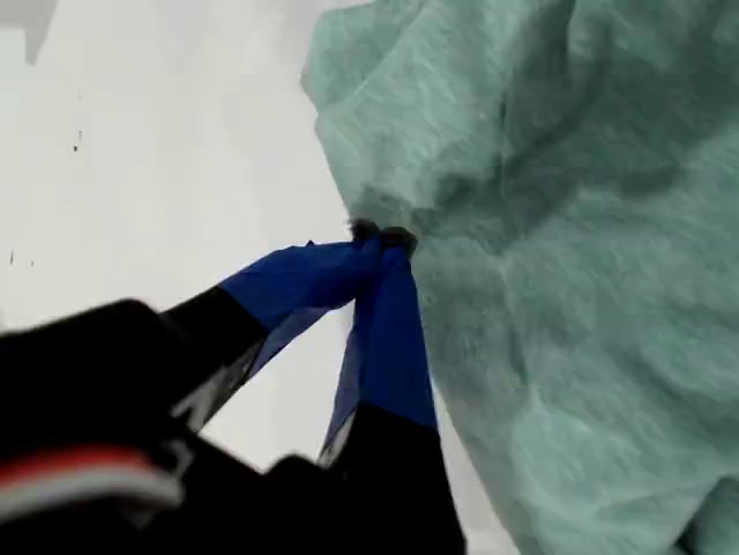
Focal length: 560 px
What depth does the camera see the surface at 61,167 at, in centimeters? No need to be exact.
29 cm.
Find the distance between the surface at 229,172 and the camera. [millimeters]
240 mm.
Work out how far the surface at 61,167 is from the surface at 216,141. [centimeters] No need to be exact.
11 cm.
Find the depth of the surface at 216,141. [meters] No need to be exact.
0.24 m.
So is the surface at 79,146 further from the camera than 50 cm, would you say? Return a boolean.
False
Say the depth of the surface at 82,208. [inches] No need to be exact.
11 in.
